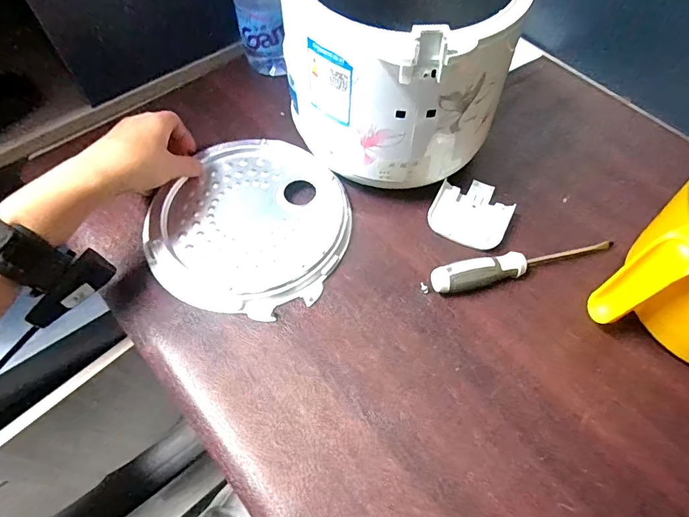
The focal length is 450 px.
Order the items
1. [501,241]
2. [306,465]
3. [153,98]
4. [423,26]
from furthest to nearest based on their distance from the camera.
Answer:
[153,98]
[501,241]
[306,465]
[423,26]

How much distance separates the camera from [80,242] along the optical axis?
450 millimetres

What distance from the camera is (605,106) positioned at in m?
0.574

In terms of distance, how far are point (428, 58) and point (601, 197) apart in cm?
28.7

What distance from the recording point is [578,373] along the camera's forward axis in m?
0.380

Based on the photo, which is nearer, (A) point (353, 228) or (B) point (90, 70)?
(A) point (353, 228)

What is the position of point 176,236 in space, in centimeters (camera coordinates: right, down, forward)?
(-16.1, -2.1, 43.9)

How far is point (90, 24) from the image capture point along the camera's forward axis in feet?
1.601

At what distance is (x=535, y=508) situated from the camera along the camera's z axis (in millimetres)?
323

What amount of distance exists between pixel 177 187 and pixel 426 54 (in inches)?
11.06

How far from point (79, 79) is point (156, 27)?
104 mm

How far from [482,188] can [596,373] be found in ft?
0.703

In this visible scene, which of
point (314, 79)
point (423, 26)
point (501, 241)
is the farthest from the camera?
point (501, 241)

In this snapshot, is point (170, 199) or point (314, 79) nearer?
point (314, 79)

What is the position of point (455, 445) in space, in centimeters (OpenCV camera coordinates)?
(8.8, 14.7, 34.7)

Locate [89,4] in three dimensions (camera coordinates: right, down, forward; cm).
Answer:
(-25.8, -25.7, 47.7)

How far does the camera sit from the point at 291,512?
32.4 cm

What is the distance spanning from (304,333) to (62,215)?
0.210 metres

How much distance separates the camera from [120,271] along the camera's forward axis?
17.37 inches

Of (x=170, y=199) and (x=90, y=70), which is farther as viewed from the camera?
(x=90, y=70)

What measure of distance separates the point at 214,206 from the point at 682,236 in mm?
400

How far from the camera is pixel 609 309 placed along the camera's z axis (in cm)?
36.9

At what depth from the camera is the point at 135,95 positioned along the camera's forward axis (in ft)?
1.816
